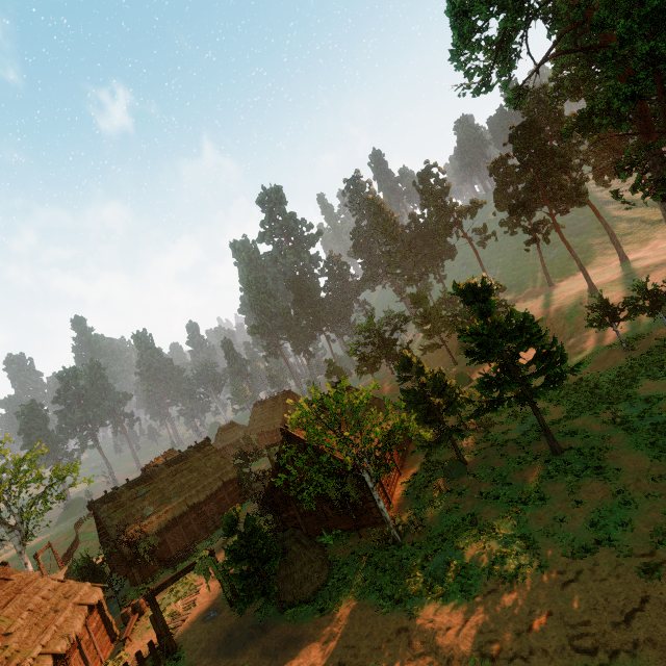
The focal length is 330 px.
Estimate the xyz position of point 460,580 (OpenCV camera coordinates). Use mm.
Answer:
(5724, 11098, 14953)

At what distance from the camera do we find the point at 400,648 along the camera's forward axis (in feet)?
44.8

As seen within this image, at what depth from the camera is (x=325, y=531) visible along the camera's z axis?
885 inches

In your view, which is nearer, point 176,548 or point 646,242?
point 176,548

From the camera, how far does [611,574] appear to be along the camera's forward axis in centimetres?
1216

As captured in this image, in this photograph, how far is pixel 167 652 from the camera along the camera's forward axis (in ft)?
60.3

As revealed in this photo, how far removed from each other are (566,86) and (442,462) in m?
44.4

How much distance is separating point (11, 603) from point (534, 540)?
1128 inches

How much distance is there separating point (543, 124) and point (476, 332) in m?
51.6

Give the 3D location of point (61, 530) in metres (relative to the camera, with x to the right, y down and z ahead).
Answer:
(-54.19, 39.42, 66.56)

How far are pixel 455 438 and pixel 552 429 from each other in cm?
892

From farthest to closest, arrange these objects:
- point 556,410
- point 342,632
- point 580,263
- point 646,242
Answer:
point 646,242
point 580,263
point 556,410
point 342,632

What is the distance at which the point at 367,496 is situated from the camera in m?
21.4

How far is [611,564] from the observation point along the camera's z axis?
12484 mm

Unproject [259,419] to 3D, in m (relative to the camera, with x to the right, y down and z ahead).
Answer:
(-13.76, 16.30, 62.47)

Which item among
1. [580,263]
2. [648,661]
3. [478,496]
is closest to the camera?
[648,661]

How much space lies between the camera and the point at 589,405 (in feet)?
78.8

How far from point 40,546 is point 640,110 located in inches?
4037

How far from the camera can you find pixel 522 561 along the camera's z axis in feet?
47.4

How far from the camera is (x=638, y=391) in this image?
69.9 feet

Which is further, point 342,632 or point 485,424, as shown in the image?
point 485,424

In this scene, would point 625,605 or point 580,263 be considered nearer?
point 625,605

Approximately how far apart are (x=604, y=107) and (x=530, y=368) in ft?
80.1
